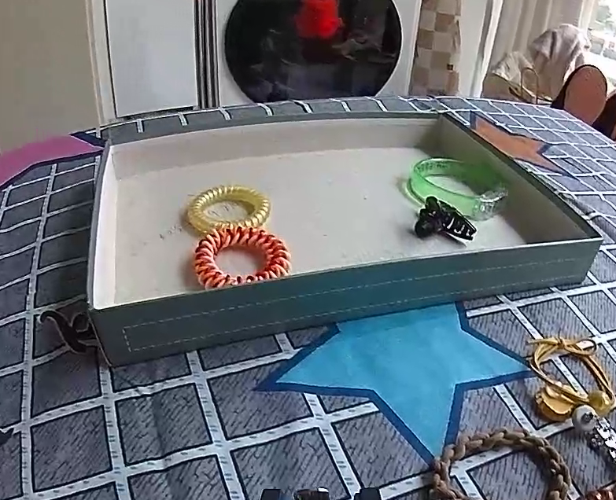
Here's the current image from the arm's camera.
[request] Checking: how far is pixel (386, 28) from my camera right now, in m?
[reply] 1.307 meters, roughly.
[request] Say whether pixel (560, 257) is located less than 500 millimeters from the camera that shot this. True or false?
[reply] True.
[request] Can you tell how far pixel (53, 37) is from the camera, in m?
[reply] It's 0.846 meters away.
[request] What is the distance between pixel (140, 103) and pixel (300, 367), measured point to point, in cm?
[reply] Somewhere around 127.5 centimeters.
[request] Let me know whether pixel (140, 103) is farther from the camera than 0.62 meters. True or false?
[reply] True.
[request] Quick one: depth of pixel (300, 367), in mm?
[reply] About 212 millimeters.
